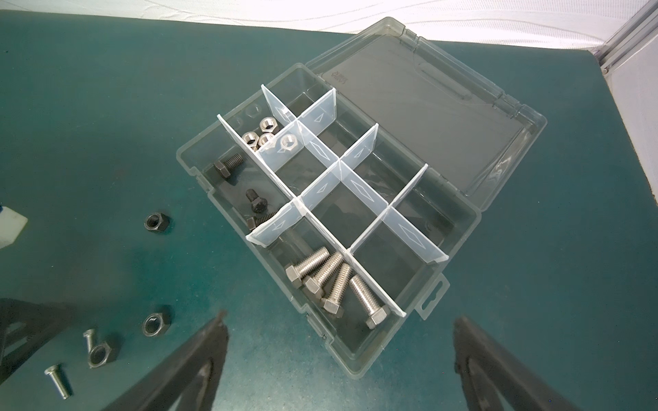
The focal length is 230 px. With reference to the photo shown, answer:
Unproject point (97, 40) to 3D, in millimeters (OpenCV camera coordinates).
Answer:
(-447, -277, 428)

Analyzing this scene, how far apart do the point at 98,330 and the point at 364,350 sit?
0.291m

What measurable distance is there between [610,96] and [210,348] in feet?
1.947

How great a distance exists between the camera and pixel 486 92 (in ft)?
1.198

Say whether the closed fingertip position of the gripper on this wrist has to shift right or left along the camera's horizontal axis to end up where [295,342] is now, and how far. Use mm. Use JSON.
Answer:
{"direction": "left", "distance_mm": 44}

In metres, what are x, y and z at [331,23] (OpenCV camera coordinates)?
(-0.011, -0.304, 0.424)

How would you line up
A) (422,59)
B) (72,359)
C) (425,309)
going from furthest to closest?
(422,59) → (72,359) → (425,309)

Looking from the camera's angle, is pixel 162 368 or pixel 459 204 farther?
pixel 459 204

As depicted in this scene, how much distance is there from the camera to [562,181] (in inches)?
12.34

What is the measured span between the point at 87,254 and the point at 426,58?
55.3 centimetres

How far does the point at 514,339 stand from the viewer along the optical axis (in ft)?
0.810

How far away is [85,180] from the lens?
32.1 cm

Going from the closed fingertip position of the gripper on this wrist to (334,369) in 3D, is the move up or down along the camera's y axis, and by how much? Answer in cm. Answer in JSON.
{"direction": "down", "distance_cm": 11.4}

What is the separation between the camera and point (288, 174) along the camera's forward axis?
1.044 feet

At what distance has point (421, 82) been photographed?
37.4 cm

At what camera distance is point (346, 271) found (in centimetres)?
25.9

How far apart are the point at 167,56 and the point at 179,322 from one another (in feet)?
1.364

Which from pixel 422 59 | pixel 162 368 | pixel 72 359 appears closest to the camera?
pixel 162 368

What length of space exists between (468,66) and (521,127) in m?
0.126

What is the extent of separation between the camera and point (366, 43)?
40.7 cm

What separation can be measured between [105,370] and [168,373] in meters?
0.290

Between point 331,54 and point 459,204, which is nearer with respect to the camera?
point 459,204

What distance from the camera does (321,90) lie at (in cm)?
34.3

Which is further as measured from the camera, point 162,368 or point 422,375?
point 422,375

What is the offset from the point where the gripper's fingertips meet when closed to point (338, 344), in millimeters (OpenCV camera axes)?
(2, 85, 135)

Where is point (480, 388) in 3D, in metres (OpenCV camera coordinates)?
(0.050, 0.062, 0.080)

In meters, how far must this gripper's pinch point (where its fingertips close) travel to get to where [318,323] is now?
0.131
